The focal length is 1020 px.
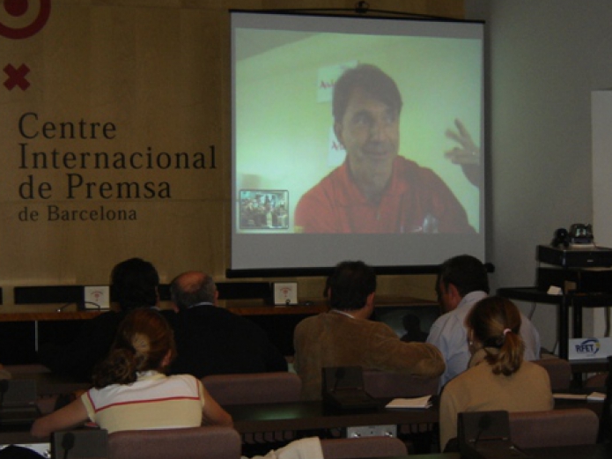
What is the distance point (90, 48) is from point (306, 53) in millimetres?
1644

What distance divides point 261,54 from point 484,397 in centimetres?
498

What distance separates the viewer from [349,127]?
26.2 feet

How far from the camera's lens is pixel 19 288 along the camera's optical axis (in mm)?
7301

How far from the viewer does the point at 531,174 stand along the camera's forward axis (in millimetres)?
7785

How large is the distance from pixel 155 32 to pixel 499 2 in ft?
9.03

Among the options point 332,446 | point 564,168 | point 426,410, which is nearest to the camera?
point 332,446

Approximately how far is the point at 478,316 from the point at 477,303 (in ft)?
0.21

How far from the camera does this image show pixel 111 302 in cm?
733

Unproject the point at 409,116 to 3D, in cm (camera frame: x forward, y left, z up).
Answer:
(807, -81, 89)

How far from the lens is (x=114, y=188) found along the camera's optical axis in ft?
25.1

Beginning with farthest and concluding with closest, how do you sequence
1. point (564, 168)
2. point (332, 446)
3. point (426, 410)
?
point (564, 168) → point (426, 410) → point (332, 446)

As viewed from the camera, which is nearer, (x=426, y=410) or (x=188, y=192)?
(x=426, y=410)

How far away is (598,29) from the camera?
6949 mm

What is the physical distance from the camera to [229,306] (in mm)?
7729

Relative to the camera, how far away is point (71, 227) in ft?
24.8

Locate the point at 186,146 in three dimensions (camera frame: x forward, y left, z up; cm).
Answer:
(782, 92, 64)

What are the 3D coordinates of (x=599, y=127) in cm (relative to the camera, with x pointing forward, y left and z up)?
(703, -201, 70)

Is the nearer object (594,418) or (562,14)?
(594,418)

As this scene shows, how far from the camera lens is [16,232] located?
7.43 metres

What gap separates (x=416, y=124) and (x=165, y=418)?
550cm

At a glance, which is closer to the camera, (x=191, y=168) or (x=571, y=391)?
(x=571, y=391)

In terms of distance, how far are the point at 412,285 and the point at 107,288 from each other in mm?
2624
